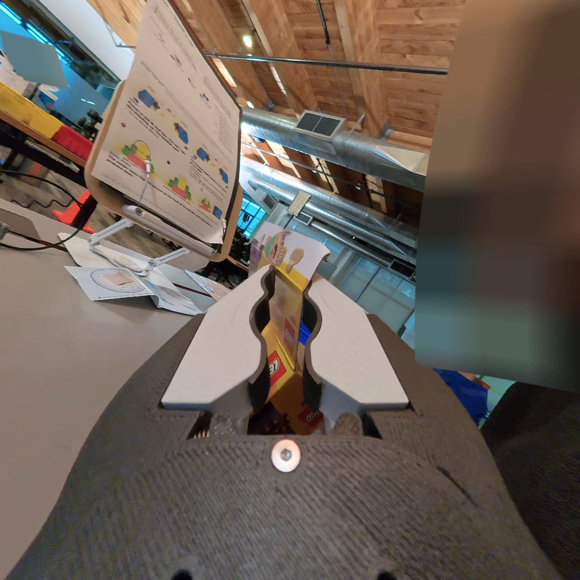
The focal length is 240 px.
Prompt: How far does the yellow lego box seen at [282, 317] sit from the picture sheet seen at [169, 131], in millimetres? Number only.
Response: 508

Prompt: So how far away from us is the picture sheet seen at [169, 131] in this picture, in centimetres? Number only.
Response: 46.8

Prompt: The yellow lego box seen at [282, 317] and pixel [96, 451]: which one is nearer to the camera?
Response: pixel [96, 451]

